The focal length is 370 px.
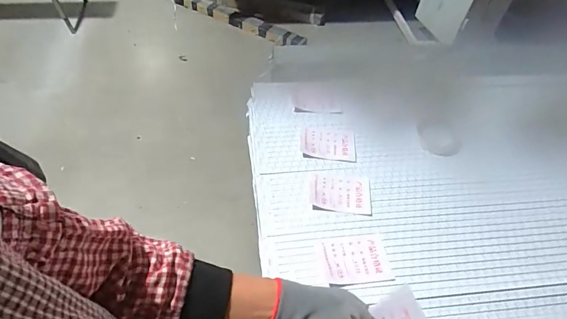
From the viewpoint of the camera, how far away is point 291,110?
74.4 cm

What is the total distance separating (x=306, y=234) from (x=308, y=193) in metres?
0.076

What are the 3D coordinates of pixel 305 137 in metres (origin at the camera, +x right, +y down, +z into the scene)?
(0.042, -0.042, 0.706)

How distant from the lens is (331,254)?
56.3 cm

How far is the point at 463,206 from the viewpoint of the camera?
0.633m

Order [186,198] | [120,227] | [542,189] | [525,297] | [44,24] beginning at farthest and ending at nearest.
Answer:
1. [44,24]
2. [186,198]
3. [542,189]
4. [525,297]
5. [120,227]

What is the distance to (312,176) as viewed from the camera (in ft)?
2.144

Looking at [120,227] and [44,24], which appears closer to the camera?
[120,227]

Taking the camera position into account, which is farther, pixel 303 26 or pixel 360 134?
pixel 303 26

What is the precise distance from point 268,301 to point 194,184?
1429 millimetres

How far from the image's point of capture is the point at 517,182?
0.673 m

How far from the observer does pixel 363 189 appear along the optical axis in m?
0.639

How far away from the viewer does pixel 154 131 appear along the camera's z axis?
6.179 feet

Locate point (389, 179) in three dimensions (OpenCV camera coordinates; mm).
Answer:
(190, 36, 658)

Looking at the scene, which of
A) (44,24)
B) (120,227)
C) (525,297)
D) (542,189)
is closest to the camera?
(120,227)

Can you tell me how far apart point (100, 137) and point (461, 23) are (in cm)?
218.1

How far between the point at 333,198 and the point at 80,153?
160.5 cm

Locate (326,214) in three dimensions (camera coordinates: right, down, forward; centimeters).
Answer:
(7.0, 9.0, 60.5)

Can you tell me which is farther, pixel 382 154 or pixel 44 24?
pixel 44 24

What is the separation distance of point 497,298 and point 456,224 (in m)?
0.123

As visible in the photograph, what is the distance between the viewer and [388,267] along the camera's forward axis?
555 millimetres

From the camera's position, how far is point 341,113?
749 mm

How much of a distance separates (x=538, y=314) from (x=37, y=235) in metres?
0.628
